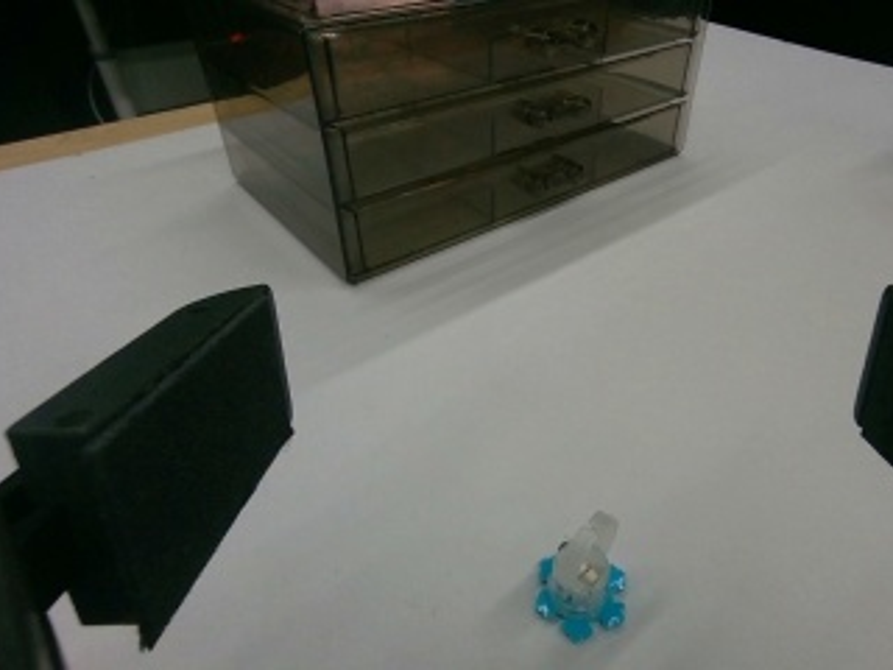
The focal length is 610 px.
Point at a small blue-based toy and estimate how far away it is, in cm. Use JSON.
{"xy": [581, 579], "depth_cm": 14.9}
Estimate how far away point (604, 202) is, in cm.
33.9
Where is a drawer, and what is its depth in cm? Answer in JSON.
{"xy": [389, 154], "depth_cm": 24.7}
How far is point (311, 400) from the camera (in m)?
0.215
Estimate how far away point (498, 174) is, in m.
0.292
